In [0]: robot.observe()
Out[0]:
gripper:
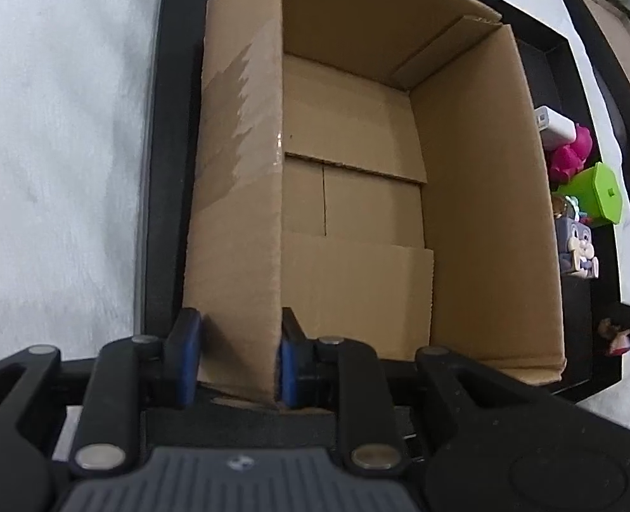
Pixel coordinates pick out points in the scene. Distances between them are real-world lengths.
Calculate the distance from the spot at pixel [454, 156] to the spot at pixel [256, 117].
About 14.7 cm.

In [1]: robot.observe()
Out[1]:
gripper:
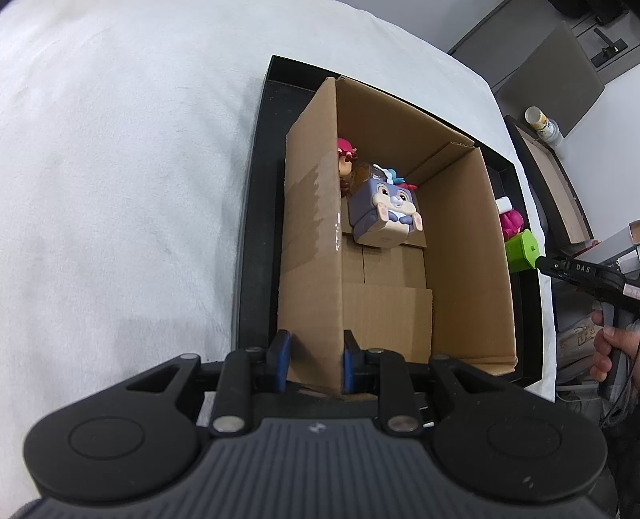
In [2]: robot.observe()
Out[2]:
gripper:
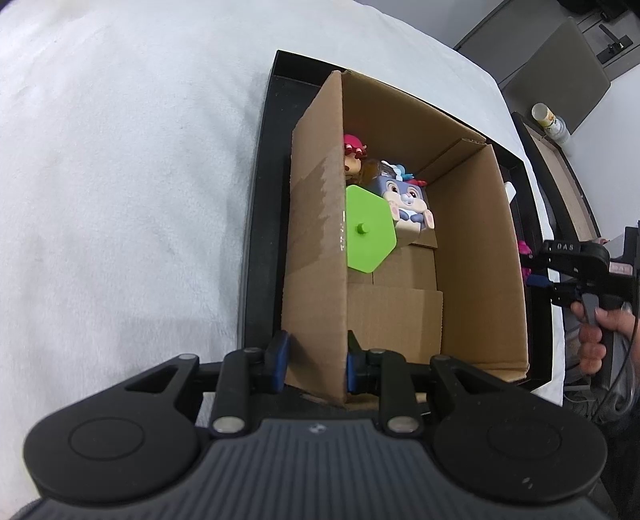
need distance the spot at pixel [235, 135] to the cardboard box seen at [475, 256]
About 22.7 cm.

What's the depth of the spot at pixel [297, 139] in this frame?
About 19.8 cm.

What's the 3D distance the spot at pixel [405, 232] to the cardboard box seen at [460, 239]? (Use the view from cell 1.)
About 6.1 cm.

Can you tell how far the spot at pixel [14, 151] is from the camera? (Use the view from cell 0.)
About 19.0 cm.

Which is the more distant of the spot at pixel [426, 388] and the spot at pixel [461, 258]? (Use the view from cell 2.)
The spot at pixel [461, 258].

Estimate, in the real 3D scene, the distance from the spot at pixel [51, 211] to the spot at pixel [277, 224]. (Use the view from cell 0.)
About 12.8 cm.

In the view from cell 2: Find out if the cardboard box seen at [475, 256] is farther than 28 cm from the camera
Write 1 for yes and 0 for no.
0

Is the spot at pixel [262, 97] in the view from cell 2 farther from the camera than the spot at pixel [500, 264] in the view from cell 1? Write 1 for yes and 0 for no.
1

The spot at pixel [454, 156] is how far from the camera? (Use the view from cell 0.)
About 25.6 cm.

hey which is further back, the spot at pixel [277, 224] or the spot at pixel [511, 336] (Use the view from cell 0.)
The spot at pixel [511, 336].

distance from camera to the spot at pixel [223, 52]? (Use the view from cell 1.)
About 26.7 cm.

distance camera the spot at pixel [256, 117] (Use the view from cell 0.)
About 14.7 cm.

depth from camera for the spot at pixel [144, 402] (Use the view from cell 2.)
About 6.1 cm.

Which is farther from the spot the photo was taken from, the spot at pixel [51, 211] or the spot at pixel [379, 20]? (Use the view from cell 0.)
The spot at pixel [379, 20].

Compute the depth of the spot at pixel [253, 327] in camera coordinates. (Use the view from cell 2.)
About 19.9 cm.

